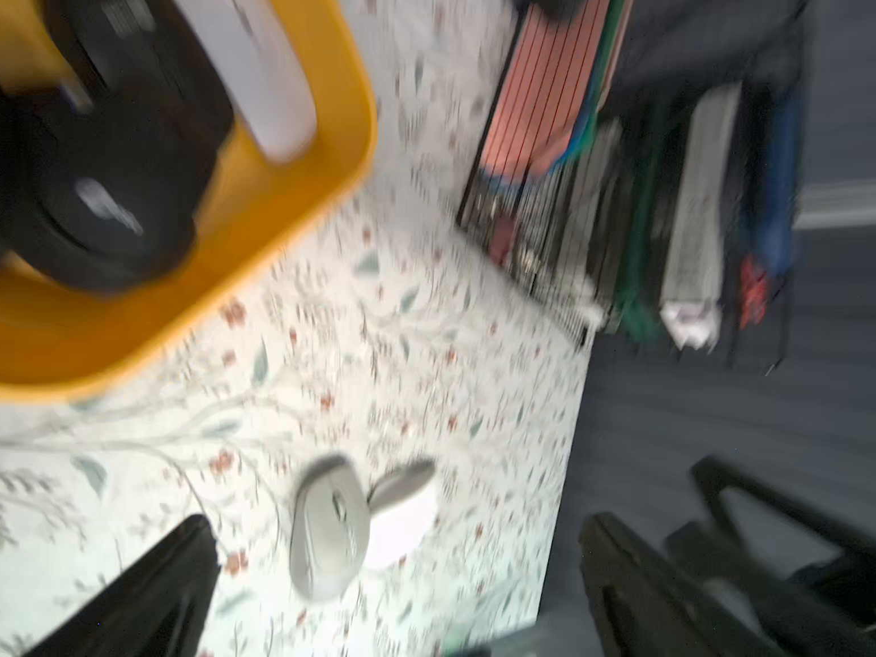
1. If this photo were rotated 360 degrees, which side would the matte black computer mouse near column 118, row 28 be on, left or right?
left
2. For someone standing across from the camera and looking straight back at it, is the grey mouse near column 329, row 540 to the left or right of the matte black computer mouse near column 118, row 28?
left
3. Would the matte black computer mouse near column 118, row 28 need a longer hook than the grey mouse near column 329, row 540 to pull it in to the camera?
no
4. If the gripper always grabs whichever remaining object is closest to the camera, would it grab the matte black computer mouse near column 118, row 28 earlier than the grey mouse near column 329, row 540?
yes
